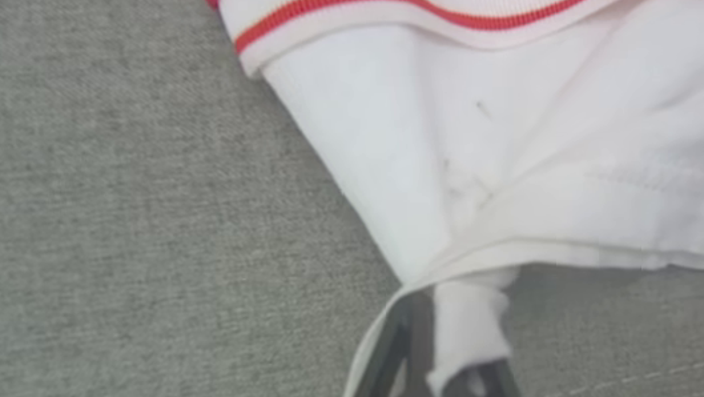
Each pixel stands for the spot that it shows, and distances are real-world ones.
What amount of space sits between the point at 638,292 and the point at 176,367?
0.113 metres

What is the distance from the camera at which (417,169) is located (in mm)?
137

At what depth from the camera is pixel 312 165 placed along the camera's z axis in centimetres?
15.4

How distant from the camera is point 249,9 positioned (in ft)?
0.494

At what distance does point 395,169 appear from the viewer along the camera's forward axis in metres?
0.137

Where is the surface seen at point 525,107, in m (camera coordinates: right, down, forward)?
(0.039, -0.021, 0.147)

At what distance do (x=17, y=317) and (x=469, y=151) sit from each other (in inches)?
4.10

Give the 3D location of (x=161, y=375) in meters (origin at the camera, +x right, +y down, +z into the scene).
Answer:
(-0.042, 0.040, 0.154)

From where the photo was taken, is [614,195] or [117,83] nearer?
[614,195]

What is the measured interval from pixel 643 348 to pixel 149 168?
0.128 m

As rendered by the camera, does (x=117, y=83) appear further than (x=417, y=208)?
Yes

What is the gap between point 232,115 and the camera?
15.7 centimetres

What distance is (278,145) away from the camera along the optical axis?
15.5cm

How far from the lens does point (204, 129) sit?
15.6 centimetres

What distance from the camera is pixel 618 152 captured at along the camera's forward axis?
0.138m

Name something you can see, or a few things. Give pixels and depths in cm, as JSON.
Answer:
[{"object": "garment", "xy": [539, 153], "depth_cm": 14.0}]

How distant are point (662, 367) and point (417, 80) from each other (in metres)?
0.099
